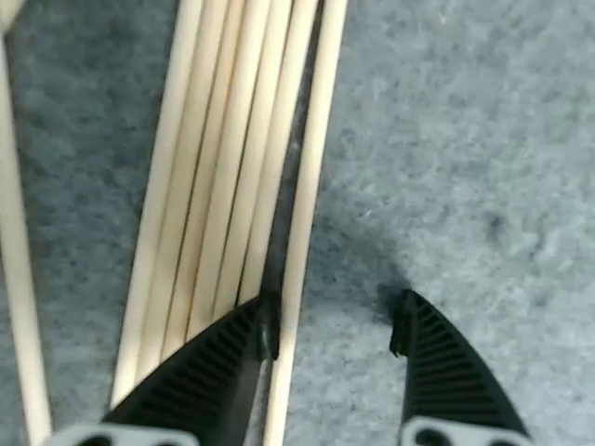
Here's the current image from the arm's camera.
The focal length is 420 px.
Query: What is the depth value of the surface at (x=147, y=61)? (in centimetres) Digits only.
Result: 10.6
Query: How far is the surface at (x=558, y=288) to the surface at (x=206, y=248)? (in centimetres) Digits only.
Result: 9.9
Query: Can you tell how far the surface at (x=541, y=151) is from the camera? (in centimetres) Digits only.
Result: 11.4
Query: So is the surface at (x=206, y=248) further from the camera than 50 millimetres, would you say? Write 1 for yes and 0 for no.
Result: 1
